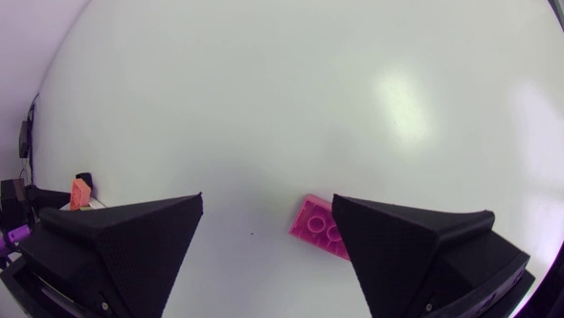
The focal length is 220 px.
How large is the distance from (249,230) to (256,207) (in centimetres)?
2.4

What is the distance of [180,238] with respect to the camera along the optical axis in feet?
0.28

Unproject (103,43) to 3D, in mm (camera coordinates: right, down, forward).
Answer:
(-316, -200, 249)

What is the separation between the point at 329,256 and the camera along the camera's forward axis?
0.17 m

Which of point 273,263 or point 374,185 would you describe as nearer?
point 374,185

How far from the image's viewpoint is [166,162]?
0.21 m

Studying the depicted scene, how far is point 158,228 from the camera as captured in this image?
0.07m

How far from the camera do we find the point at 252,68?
18.1 centimetres

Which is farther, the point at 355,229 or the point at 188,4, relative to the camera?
the point at 188,4

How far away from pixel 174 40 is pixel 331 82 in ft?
0.60

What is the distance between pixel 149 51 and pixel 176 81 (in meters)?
0.08

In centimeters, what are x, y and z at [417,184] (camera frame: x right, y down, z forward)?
(10.9, 2.2, 15.2)

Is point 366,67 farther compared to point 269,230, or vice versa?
point 269,230

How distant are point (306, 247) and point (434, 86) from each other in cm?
17.4

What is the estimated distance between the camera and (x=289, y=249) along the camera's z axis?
18.1 cm

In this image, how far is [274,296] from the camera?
0.19m

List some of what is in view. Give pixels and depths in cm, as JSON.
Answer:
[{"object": "red brick", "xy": [322, 226], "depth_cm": 15.3}]

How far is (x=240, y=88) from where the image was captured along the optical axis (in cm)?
18.4
